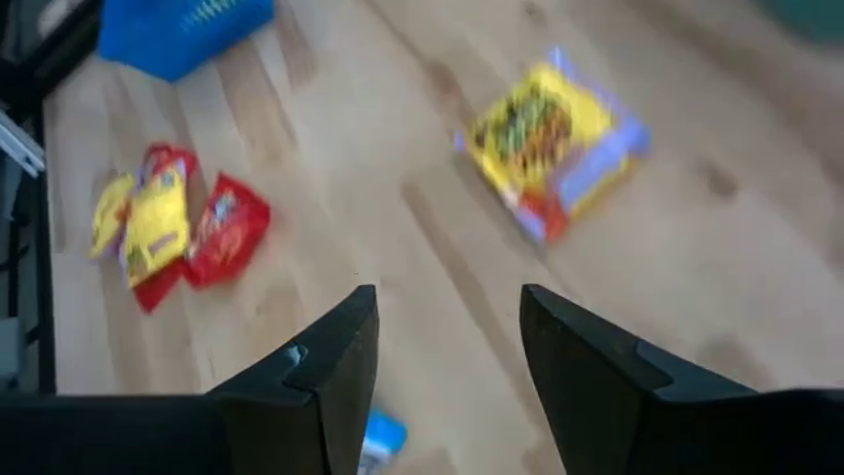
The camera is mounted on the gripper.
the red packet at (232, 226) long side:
7.3 centimetres
